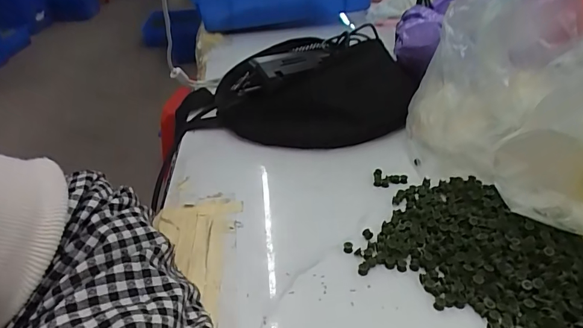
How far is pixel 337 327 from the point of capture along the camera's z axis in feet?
0.945

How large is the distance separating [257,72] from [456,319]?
33.5 cm

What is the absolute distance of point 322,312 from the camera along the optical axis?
0.981 feet

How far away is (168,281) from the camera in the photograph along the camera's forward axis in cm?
24.6

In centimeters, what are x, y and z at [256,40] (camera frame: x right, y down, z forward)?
(-6.3, -22.3, 76.8)

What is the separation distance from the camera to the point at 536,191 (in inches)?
14.49

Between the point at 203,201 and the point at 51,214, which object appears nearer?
the point at 51,214

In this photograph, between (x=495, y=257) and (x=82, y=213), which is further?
(x=495, y=257)

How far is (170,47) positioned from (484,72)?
356 mm

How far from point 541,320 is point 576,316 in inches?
0.82

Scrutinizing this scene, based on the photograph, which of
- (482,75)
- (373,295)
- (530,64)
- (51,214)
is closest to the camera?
(51,214)

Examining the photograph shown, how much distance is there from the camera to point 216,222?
1.240 feet

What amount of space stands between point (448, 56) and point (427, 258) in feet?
0.586

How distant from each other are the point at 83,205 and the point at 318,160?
0.844 feet

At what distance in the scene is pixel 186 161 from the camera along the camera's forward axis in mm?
468

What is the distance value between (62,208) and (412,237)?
0.256m

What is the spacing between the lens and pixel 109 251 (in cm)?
24.5

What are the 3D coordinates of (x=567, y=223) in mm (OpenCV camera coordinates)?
(211, 46, 326)

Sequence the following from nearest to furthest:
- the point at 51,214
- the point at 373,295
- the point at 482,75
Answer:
the point at 51,214 < the point at 373,295 < the point at 482,75

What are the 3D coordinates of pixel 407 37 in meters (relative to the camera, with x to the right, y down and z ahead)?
(0.158, -0.172, 0.583)

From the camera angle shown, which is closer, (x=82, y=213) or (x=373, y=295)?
(x=82, y=213)

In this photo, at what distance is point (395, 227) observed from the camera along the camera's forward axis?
1.187ft

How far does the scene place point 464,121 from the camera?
0.402 meters
